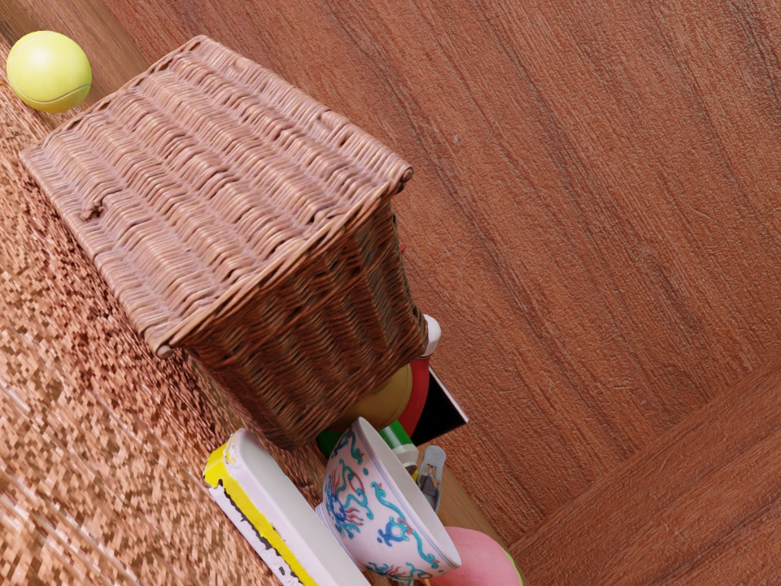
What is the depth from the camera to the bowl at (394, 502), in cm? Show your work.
Edges: (344, 432), (450, 571)
Real span across the line of sight ≈ 14.5 cm
Span in the image = √((450 − 344)² + (571 − 432)²) = 175 px
Focal length ≈ 750 px
Depth = focal length × real span / span in the image = 750 × 14.5 / 175 = 62.1 cm
